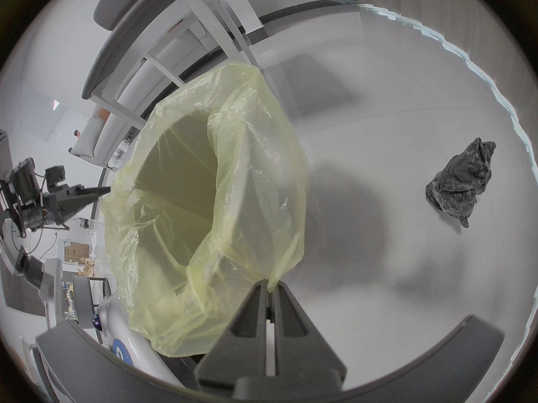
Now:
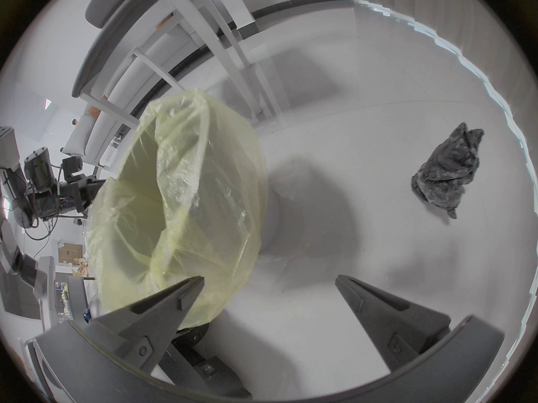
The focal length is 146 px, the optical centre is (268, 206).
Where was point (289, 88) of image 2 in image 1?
[302, 95]
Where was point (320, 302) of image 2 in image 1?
[337, 309]
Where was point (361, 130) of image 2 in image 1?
[376, 139]
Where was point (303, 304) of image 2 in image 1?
[321, 311]
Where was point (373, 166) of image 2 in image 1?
[389, 174]
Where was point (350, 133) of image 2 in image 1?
[365, 141]
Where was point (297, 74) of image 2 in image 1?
[309, 80]
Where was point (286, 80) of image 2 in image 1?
[298, 86]
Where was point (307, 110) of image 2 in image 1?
[321, 117]
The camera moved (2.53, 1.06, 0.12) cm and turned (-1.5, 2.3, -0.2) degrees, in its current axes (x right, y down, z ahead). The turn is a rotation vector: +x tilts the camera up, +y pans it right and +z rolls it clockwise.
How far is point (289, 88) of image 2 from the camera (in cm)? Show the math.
Match in image 1: (302, 95)
Lens distortion: too large to triangulate
Depth: about 37.8 cm
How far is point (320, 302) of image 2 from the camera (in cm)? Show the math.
Match in image 1: (337, 309)
Lens distortion: too large to triangulate
Depth: about 24.0 cm
